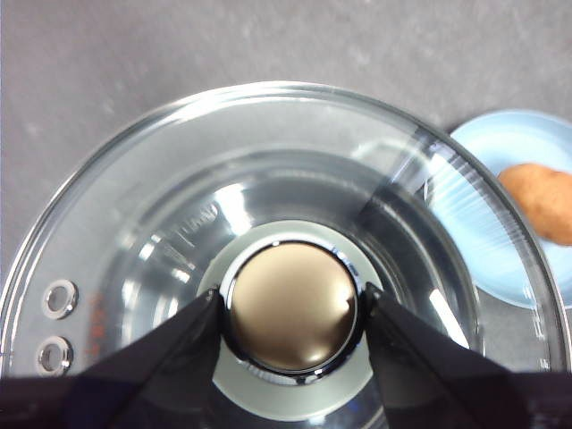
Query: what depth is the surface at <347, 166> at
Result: Looking through the camera, the surface at <347, 166> is about 17.8 centimetres away.
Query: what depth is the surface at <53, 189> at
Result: Looking through the camera, the surface at <53, 189> is about 42.0 centimetres away.
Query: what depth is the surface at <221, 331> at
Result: Looking through the camera, the surface at <221, 331> is about 11.8 centimetres away.
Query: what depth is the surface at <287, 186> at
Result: Looking through the camera, the surface at <287, 186> is about 18.1 centimetres away.
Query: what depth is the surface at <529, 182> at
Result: Looking through the camera, the surface at <529, 182> is about 36.7 centimetres away.
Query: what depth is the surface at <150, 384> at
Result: Looking through the camera, the surface at <150, 384> is about 7.6 centimetres away.
